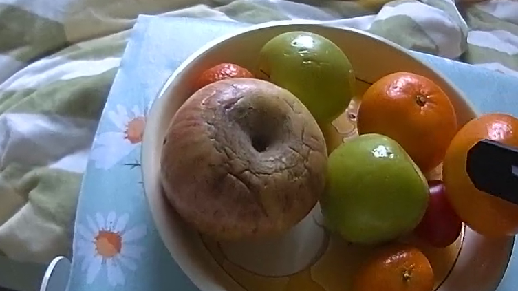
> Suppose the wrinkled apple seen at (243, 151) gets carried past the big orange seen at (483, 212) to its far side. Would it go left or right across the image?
right
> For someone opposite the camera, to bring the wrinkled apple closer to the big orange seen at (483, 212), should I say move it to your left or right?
left
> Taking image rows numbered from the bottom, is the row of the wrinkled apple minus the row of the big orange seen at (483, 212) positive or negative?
positive
